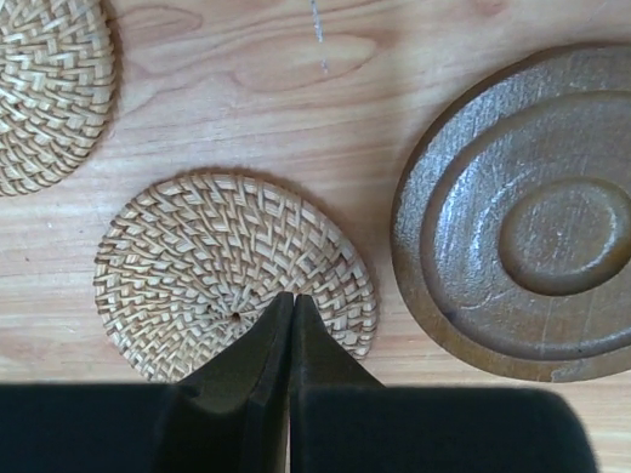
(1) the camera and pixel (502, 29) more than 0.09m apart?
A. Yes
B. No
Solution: A.
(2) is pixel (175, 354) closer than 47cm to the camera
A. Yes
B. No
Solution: A.
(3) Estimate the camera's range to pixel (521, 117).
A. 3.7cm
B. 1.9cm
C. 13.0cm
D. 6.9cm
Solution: C.
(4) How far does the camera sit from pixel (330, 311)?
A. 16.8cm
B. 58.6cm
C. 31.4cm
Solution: A.
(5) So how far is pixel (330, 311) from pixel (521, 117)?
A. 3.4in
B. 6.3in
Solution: A.
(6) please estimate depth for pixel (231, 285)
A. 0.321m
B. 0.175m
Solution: B.
